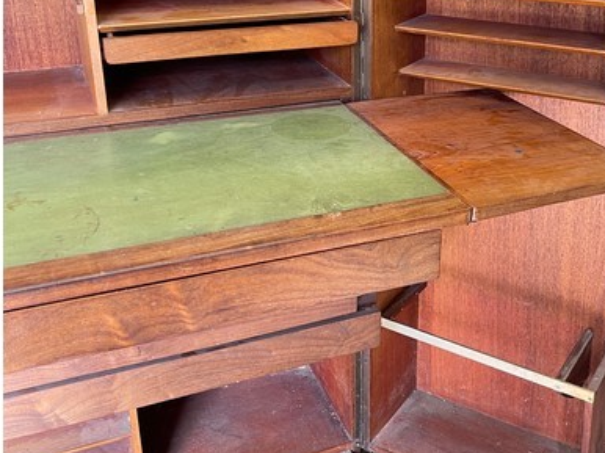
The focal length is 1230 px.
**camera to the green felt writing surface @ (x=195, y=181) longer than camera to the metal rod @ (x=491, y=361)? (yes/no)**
no

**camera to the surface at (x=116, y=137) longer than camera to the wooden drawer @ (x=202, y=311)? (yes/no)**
yes

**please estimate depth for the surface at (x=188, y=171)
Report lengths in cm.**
190.8 cm

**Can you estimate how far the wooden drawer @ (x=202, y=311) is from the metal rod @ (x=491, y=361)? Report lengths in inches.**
24.7 in

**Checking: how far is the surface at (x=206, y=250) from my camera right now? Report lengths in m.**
1.703 m

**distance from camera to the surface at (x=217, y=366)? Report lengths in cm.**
193.7 cm

